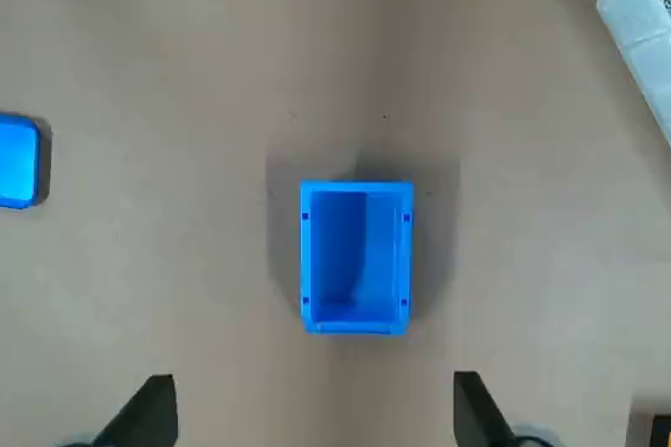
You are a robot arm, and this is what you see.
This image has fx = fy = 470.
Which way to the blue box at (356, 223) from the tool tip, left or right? For the blue box at (356, 223), it's right.
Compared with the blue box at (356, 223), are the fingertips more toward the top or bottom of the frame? The fingertips are nearer the bottom of the frame than the blue box at (356, 223).
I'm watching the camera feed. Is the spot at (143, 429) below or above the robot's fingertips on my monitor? The spot at (143, 429) appears below the robot's fingertips in the image.
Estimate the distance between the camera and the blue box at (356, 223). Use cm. Depth: 55.3 cm.
